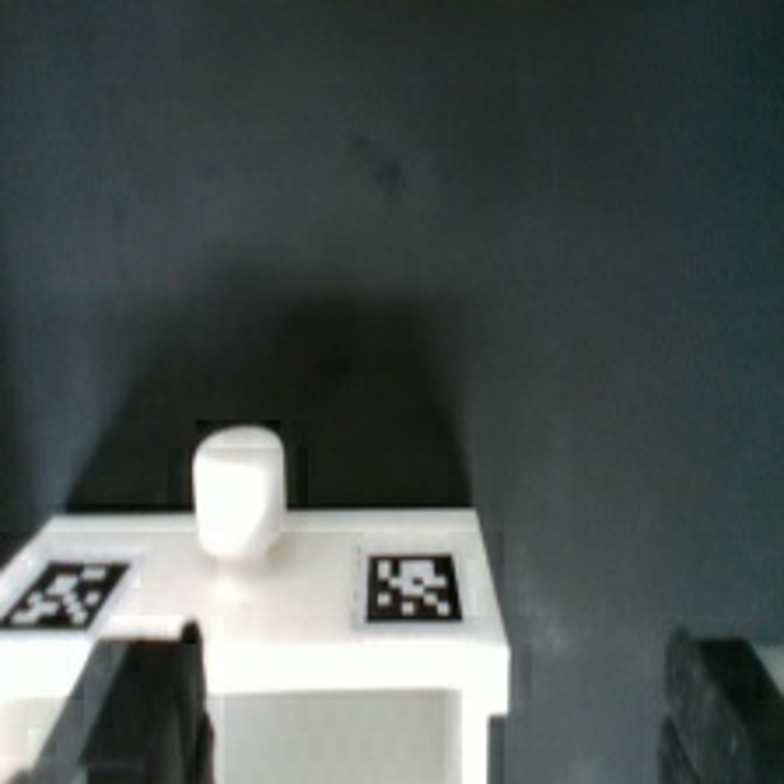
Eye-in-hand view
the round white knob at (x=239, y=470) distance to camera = 11.7 centimetres
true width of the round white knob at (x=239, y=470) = 1.9 centimetres
